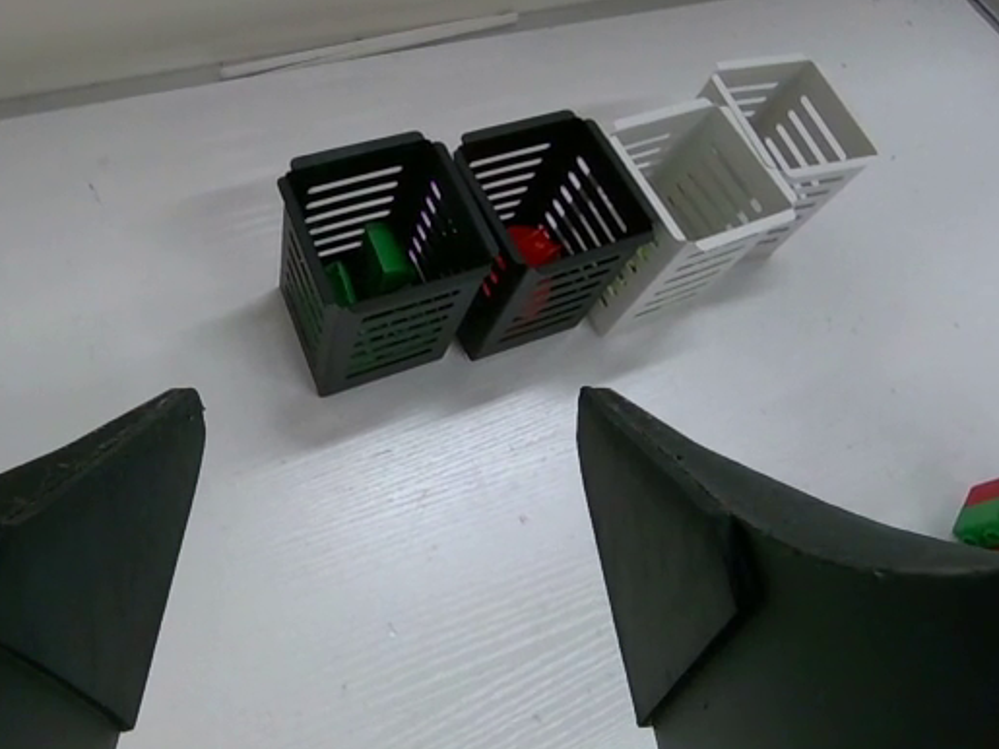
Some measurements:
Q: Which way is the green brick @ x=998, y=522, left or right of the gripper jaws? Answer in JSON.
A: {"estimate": "right"}
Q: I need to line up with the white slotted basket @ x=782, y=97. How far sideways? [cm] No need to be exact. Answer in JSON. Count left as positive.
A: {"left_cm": -24}
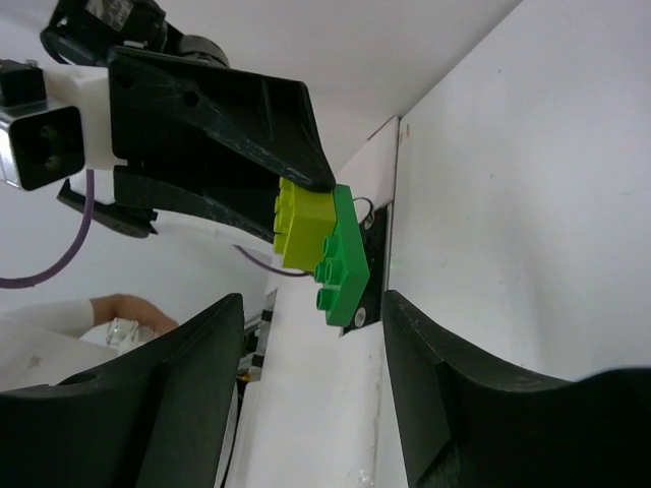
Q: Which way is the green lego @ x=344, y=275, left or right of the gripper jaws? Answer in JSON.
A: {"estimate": "right"}
